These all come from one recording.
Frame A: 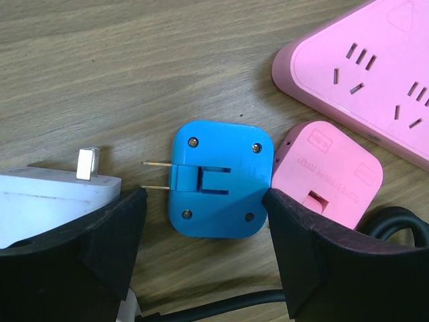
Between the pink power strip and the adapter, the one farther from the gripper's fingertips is the pink power strip.
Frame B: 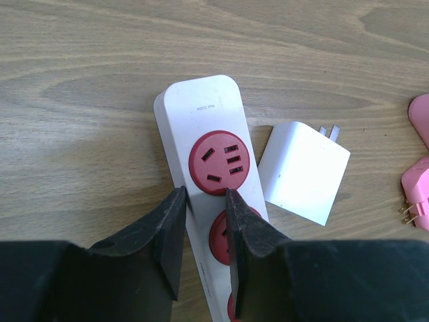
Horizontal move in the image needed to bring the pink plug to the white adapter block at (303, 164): left.
